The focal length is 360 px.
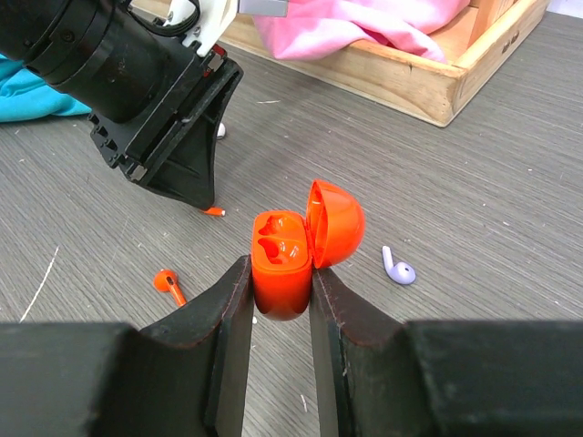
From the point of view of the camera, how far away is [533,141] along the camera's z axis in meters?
0.314

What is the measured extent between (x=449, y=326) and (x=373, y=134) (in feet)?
1.072

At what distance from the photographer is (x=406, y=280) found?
0.243m

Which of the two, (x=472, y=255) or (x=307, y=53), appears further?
(x=307, y=53)

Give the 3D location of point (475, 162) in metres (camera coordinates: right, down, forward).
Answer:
(0.163, -0.052, 0.307)

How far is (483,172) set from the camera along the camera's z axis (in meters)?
0.300

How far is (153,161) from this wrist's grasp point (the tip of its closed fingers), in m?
0.119

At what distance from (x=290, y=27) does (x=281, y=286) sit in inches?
11.85

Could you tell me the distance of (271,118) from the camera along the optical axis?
369 mm

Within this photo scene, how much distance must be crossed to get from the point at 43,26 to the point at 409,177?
26.4 centimetres

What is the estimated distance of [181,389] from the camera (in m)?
0.055

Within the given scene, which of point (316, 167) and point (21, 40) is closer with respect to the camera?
point (21, 40)

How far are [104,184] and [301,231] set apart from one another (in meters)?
0.276

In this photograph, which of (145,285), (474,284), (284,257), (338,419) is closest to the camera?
(338,419)

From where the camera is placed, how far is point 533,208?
27.4 centimetres

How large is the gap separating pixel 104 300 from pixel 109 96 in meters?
0.153

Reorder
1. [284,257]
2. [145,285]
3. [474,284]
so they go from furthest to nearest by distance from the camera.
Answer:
[145,285], [474,284], [284,257]

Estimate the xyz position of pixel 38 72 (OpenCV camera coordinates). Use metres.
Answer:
(-0.123, -0.075, 0.176)

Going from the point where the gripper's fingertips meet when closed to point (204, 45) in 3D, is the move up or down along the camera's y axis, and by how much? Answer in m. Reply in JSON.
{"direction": "up", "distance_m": 0.118}

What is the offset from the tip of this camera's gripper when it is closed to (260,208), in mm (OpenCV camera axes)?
(-20, -29, 153)

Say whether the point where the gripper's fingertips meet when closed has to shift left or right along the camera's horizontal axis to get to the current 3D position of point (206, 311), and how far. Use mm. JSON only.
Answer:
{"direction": "left", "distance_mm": 18}

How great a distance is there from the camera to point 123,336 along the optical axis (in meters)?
0.039

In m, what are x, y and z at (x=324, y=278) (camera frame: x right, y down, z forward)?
(0.012, 0.018, 0.116)

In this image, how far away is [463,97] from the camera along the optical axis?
0.327 metres

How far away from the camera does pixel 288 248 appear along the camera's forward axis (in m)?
0.126

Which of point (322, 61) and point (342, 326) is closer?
point (342, 326)

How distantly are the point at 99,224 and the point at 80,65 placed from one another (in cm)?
16.8
